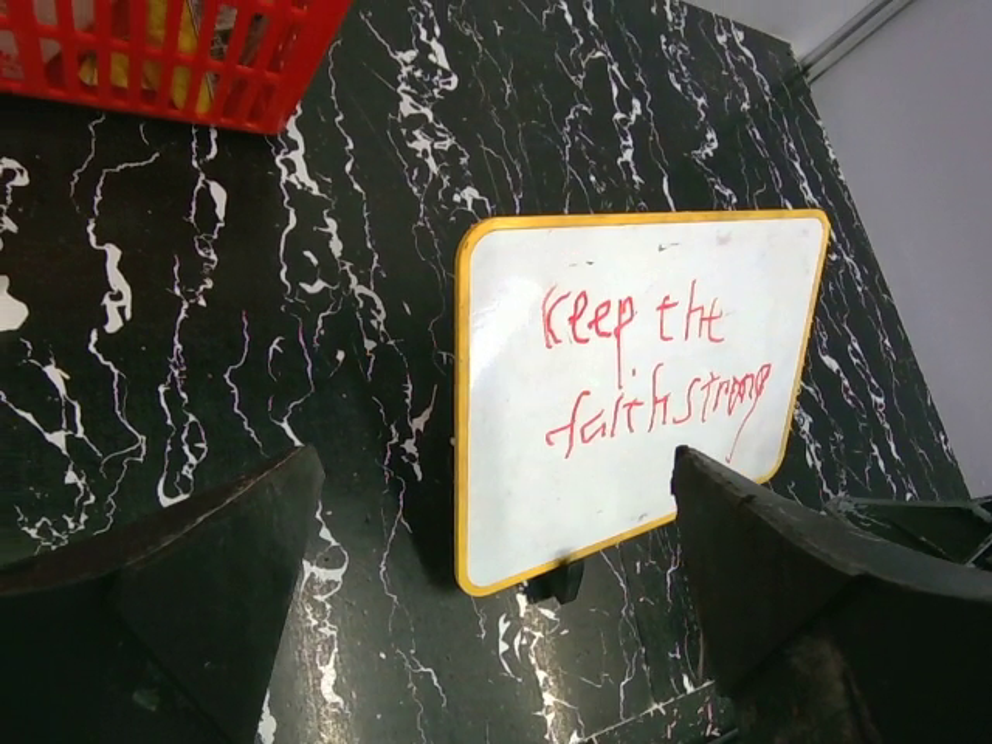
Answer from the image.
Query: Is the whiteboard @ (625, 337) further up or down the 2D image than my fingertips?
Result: up
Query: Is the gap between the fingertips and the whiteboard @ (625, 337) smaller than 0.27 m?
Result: yep
